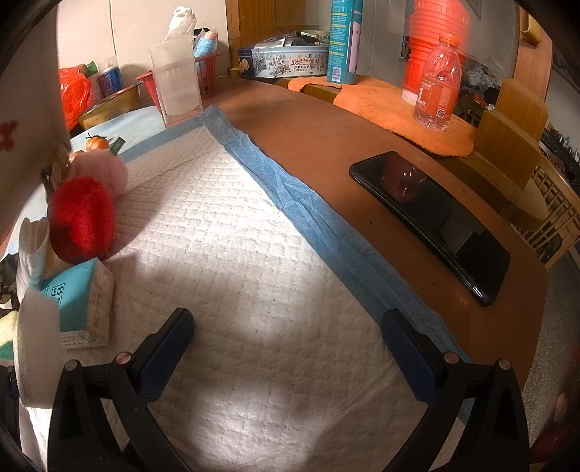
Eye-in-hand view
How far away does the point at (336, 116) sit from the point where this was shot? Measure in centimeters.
Around 27 cm.
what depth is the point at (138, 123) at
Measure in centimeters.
Around 32 cm.
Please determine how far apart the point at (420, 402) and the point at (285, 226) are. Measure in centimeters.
Around 14 cm.
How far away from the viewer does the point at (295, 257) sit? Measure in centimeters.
Around 13 cm.
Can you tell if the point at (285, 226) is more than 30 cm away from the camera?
No.
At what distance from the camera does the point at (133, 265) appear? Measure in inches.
Around 5 in.
